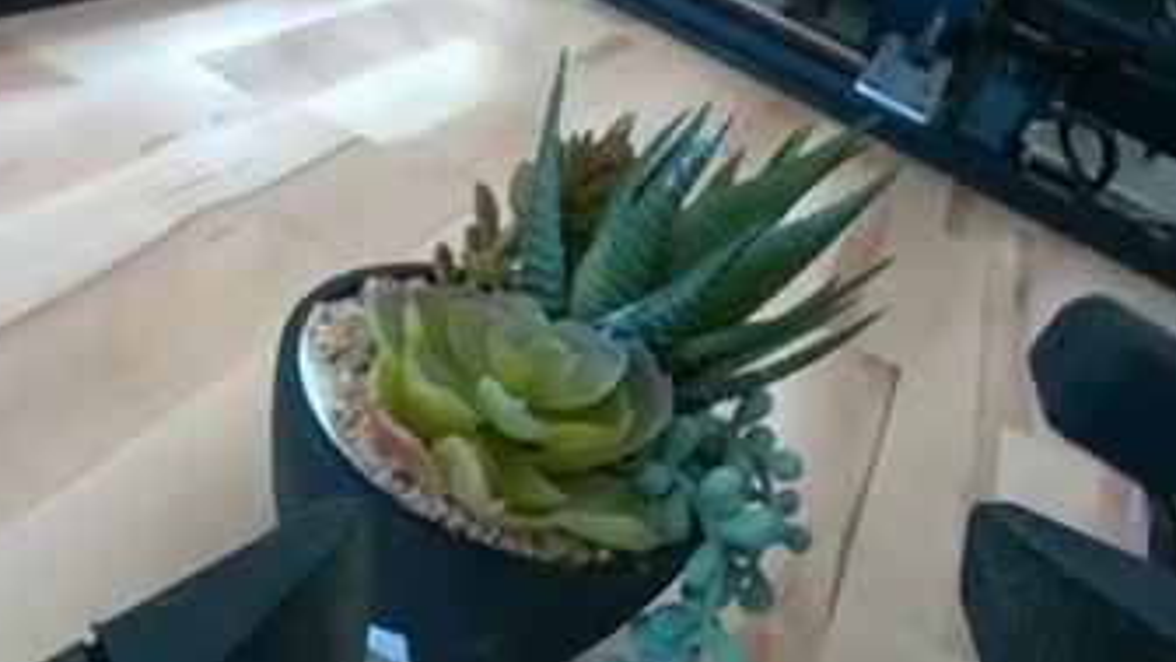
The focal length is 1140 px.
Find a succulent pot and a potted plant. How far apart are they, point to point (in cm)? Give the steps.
Succulent pot: at (495, 614), depth ≈ 21.8 cm
Potted plant: at (526, 380), depth ≈ 21.6 cm
Offset across the image ≈ 4.6 cm
Depth offset = 21.8 − 21.6 = 0.2 cm
Total distance = √(offset across the image² + depth offset²) = √(4.6² + 0.2²) = 4.6 cm
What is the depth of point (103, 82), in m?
0.41
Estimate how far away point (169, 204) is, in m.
0.36
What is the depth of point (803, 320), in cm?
24.0
